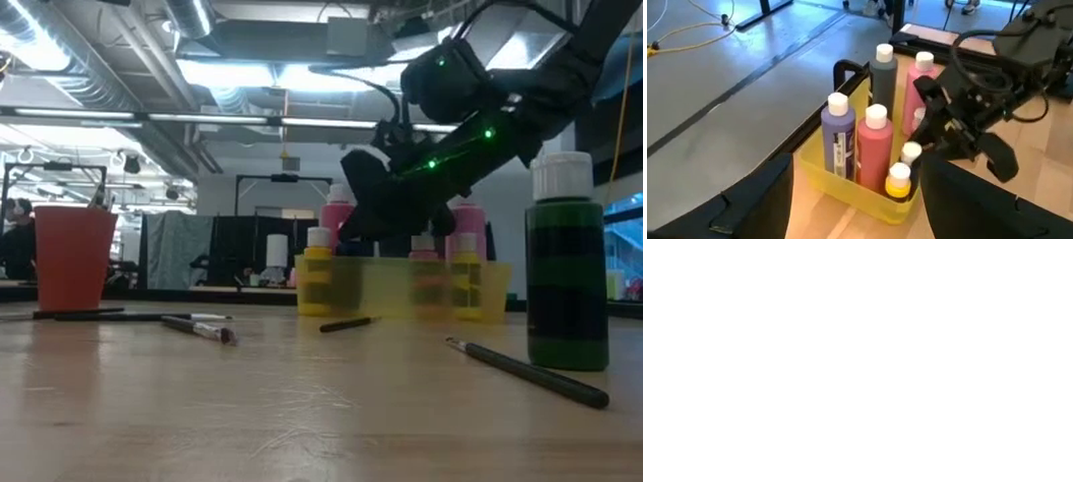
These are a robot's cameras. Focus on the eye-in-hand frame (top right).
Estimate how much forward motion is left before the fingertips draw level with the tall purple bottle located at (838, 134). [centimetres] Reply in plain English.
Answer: Approx. 32.6 centimetres.
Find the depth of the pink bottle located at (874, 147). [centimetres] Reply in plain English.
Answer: It's about 44.0 centimetres away.
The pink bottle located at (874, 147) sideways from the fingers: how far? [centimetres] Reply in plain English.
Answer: About 5.3 centimetres right.
